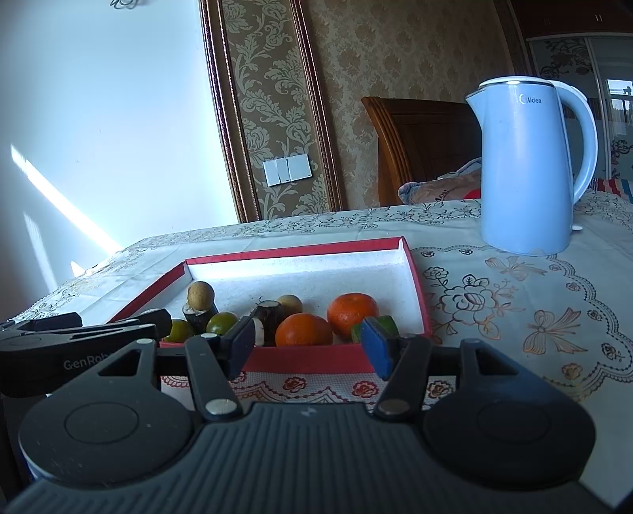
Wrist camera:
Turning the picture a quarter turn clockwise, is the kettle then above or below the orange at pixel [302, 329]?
Below.
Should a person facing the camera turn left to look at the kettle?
Yes.
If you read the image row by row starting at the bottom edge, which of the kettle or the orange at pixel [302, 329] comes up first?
The orange.
